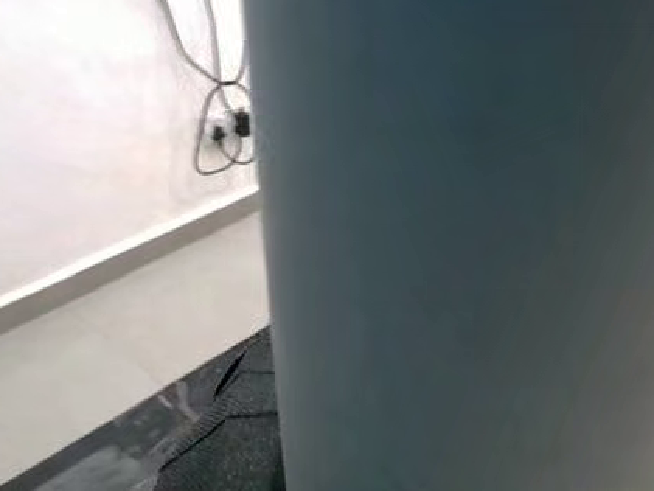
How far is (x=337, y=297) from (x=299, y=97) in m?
0.017

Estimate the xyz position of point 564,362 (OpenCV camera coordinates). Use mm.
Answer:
(19, 9, 48)

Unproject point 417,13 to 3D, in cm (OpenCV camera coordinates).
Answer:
(0.6, -1.6, 4.2)

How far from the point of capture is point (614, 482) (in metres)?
0.054

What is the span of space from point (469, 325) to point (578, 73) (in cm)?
2.0

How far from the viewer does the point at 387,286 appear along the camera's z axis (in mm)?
50

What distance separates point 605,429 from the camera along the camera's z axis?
0.051 m

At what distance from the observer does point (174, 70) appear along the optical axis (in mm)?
1334

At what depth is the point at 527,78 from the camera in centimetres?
4.1

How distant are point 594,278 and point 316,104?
24mm

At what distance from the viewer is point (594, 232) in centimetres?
4.3

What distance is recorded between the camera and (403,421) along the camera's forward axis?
55 mm

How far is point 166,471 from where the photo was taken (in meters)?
0.067

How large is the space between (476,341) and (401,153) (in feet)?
0.053

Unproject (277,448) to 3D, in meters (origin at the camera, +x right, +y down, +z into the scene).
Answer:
(-0.005, 0.022, 0.067)

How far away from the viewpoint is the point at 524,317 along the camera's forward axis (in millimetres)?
47
